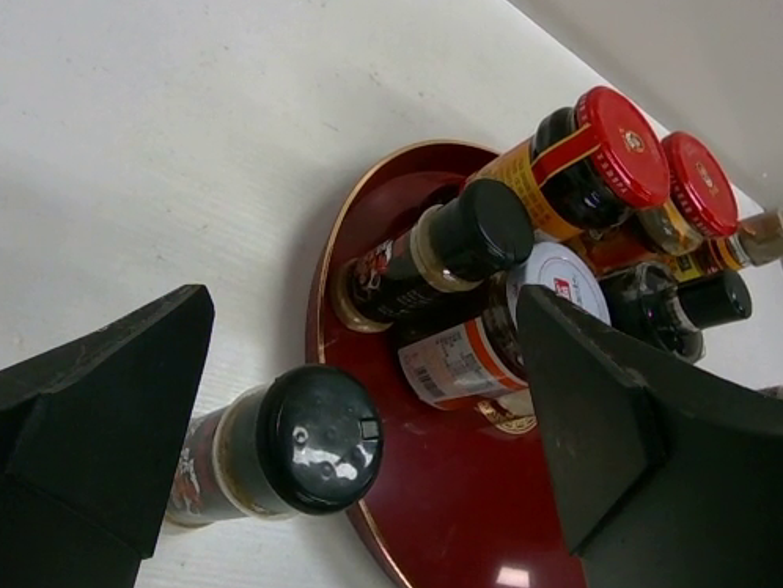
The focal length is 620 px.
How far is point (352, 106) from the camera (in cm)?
39.3
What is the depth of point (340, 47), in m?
0.409
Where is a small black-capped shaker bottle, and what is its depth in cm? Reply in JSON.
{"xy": [293, 448], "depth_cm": 15.9}
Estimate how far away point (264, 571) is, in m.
0.245
